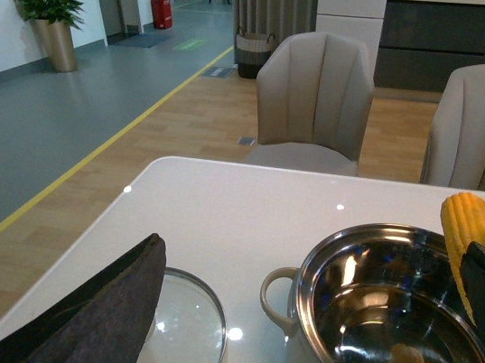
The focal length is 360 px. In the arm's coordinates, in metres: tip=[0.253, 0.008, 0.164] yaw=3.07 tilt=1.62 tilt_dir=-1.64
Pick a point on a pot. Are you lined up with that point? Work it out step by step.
Pot: pixel (303, 289)
Where the gripper would land if it went straight down: below the image
Offset right in the image ~ 0.022 m
Offset up in the image ~ 0.193 m
Image right, in the arm's axes = (cos(yaw), sin(yaw)) = (cos(3.07), sin(3.07)) = (-0.997, 0.072)
Image up, in the arm's axes = (-sin(yaw), cos(yaw)) = (-0.072, -0.997)
Move = offset right * image right + offset up * image up = 0.022 * (-0.997, 0.072) + 0.193 * (-0.072, -0.997) = (-0.036, -0.191) m
New position = tip + move = (0.253, 0.008) + (-0.036, -0.191) = (0.217, -0.183) m
Distance to move = sqrt((-0.036)**2 + (-0.191)**2) = 0.194 m
Lined up (within 0.02 m)? 0.194 >= 0.02, so no
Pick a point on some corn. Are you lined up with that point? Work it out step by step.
Corn: pixel (469, 233)
Where the gripper would land if it went straight down: below the image
Offset right in the image ~ 0.144 m
Offset up in the image ~ 0.148 m
Image right, in the arm's axes = (cos(yaw), sin(yaw)) = (cos(3.07), sin(3.07)) = (-0.997, 0.072)
Image up, in the arm's axes = (-sin(yaw), cos(yaw)) = (-0.072, -0.997)
Move = offset right * image right + offset up * image up = 0.144 * (-0.997, 0.072) + 0.148 * (-0.072, -0.997) = (-0.154, -0.137) m
New position = tip + move = (0.253, 0.008) + (-0.154, -0.137) = (0.099, -0.129) m
Distance to move = sqrt((-0.154)**2 + (-0.137)**2) = 0.206 m
Lined up (within 0.02 m)? 0.206 >= 0.02, so no
